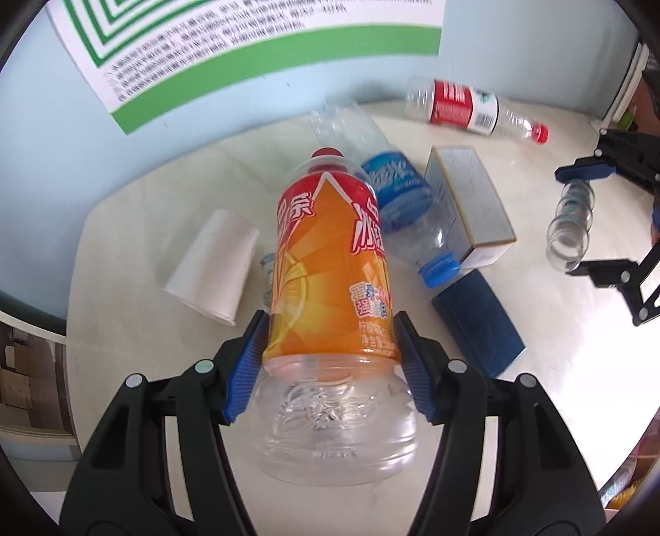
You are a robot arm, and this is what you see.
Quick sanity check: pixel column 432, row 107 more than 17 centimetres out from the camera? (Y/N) Y
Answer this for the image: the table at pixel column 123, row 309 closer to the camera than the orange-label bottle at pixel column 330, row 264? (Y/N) N
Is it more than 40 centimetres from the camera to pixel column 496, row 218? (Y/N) N
